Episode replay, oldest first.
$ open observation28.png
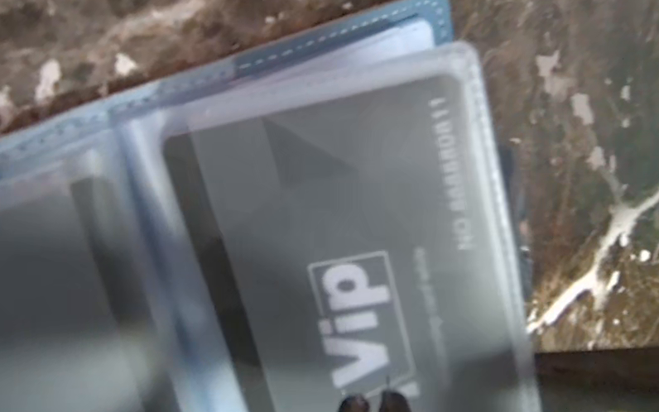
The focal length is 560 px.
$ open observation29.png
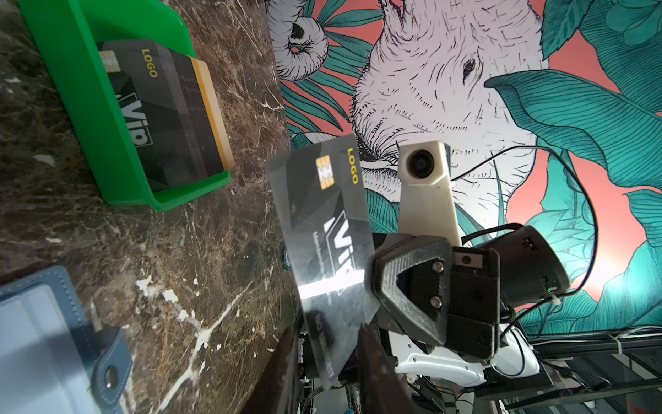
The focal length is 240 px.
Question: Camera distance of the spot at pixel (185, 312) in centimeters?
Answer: 19.7 centimetres

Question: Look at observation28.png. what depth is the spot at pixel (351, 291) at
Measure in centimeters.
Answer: 10.5 centimetres

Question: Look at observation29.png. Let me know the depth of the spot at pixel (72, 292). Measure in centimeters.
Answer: 12.0 centimetres

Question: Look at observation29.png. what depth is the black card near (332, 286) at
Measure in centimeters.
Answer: 9.5 centimetres

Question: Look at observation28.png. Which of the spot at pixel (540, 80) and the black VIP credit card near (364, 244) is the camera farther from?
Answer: the spot at pixel (540, 80)

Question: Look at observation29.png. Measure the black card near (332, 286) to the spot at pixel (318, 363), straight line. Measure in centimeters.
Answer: 2.6 centimetres

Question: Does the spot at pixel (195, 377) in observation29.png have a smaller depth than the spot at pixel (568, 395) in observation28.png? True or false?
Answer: false

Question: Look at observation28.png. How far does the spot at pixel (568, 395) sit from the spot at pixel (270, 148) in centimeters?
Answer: 7.0 centimetres

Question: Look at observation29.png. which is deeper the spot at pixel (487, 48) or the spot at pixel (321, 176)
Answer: the spot at pixel (487, 48)

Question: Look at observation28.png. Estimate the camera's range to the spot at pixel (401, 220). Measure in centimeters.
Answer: 9.7 centimetres

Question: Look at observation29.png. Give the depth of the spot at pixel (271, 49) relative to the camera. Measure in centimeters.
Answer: 56.4 centimetres

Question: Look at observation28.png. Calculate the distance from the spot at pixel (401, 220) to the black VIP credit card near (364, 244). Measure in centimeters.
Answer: 0.8 centimetres

